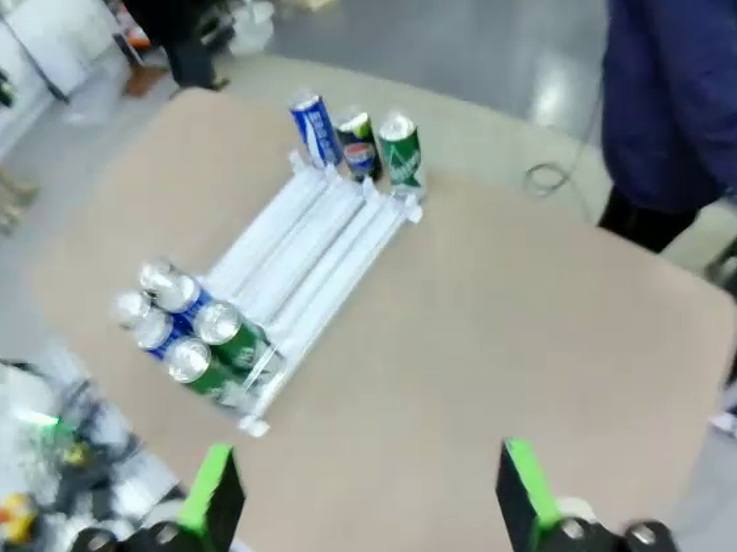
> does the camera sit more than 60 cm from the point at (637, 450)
No.
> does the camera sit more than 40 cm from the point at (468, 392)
Yes.
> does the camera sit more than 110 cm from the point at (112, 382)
No.
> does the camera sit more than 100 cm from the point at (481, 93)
Yes.
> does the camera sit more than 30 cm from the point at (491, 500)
Yes.
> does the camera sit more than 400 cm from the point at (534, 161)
No.
